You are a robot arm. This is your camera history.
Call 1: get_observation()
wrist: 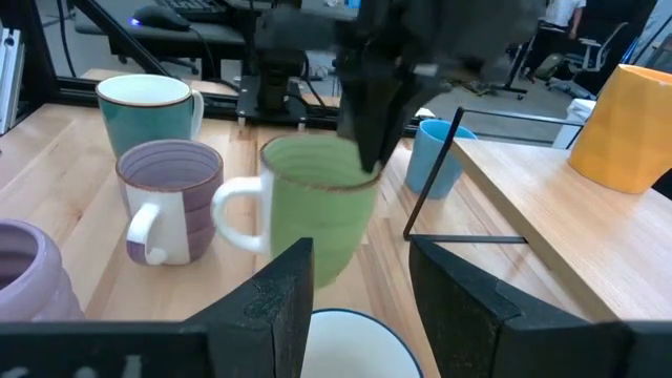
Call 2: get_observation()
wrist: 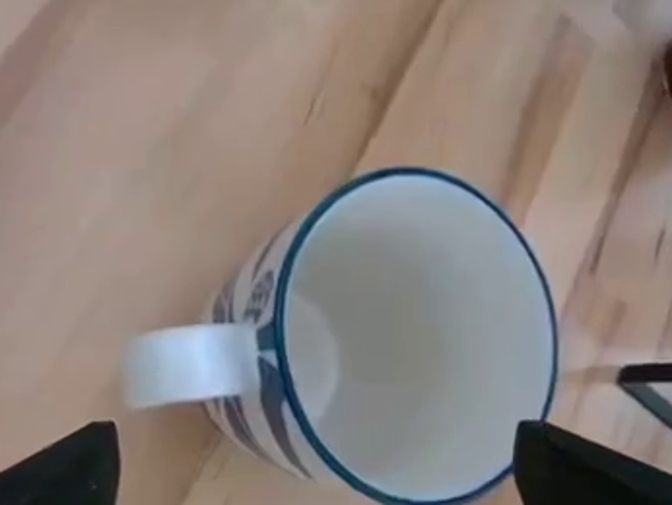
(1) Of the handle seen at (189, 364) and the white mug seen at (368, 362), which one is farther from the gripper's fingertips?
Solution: The white mug.
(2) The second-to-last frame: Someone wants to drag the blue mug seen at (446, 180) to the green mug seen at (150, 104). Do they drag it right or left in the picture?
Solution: Left.
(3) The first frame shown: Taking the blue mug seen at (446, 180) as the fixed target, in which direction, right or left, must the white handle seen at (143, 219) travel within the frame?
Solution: Right.
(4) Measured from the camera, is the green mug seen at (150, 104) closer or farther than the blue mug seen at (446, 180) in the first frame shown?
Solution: Closer.
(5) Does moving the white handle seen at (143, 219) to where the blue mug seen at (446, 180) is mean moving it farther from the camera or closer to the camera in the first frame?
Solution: Farther.
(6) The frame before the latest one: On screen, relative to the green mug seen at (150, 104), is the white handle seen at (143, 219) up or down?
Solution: Down.
